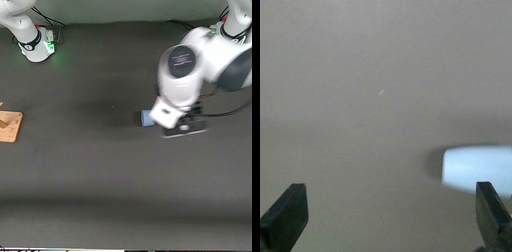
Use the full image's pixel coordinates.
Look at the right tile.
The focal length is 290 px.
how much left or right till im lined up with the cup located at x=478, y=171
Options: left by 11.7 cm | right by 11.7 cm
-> right by 11.7 cm
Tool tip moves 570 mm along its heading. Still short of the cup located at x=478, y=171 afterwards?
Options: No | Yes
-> No
